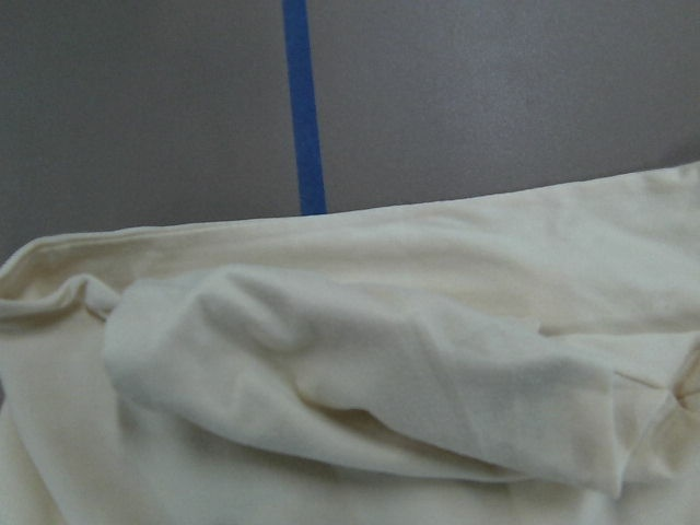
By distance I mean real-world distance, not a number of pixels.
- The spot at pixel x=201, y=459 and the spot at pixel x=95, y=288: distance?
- 2.8 inches.
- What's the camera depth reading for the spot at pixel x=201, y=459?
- 6.5 inches.
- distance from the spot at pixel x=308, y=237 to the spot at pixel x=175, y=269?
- 2.1 inches.
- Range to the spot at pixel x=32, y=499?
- 6.6 inches.
